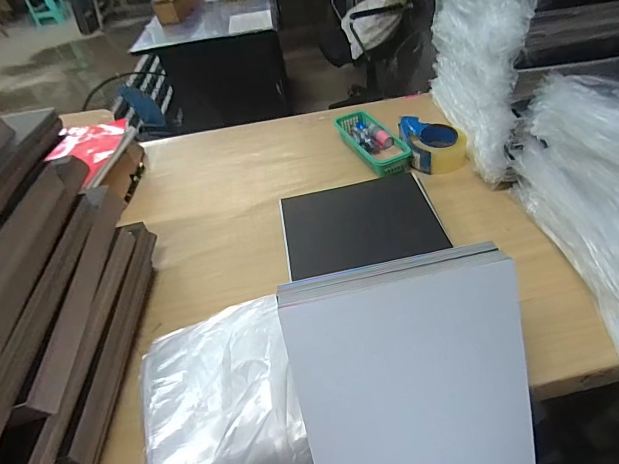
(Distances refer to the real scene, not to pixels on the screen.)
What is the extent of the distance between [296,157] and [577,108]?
60.9cm

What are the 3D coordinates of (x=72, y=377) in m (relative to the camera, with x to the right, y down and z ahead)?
(-0.266, 0.167, 0.485)

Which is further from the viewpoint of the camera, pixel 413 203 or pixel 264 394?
pixel 413 203

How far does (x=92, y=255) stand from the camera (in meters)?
0.597

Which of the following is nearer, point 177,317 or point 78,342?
point 78,342

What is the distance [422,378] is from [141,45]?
259.7 cm

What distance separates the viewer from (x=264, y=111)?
2633 millimetres

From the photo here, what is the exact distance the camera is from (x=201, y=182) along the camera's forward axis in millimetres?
936

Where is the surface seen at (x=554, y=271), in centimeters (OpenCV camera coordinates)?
(38.2, 6.2, 56.0)

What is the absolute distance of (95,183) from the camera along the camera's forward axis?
33.59 inches

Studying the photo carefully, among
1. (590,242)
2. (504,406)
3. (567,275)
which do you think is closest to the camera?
(504,406)

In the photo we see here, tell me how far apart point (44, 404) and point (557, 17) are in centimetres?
77.7

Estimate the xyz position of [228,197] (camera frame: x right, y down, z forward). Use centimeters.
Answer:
(-16.6, -7.3, 87.3)

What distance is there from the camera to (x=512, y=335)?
0.405 meters

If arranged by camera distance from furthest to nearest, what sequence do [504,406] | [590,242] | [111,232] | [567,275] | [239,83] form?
[239,83], [111,232], [567,275], [590,242], [504,406]

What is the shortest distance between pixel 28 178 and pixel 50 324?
176 millimetres

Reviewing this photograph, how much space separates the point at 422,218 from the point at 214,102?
2113 mm

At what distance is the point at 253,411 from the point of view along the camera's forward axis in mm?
433

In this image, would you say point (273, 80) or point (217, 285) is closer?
point (217, 285)

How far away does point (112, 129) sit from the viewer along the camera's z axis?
3.455ft

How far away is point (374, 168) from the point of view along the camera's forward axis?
0.815 metres

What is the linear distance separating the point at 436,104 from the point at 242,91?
1.802 metres

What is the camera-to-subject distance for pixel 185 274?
0.723 metres
